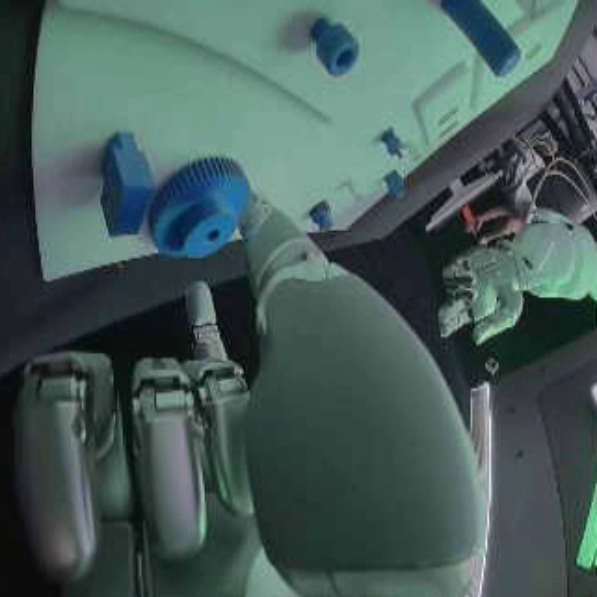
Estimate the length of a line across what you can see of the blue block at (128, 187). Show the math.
True span ≈ 3.1 cm
Edges: (128, 132), (128, 235)
Span in the image = 235 − 132 = 103 px
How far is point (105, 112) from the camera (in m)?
0.06
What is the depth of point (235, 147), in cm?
11.5
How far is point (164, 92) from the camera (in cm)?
6.9
